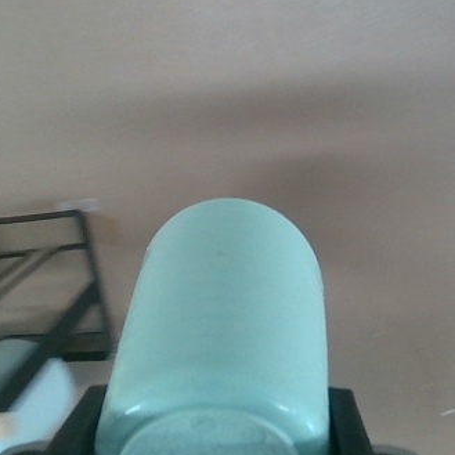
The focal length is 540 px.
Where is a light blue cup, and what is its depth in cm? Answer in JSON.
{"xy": [215, 432], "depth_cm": 11.7}
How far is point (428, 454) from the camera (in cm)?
48.3
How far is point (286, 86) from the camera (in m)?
0.382
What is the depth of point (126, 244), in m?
0.430
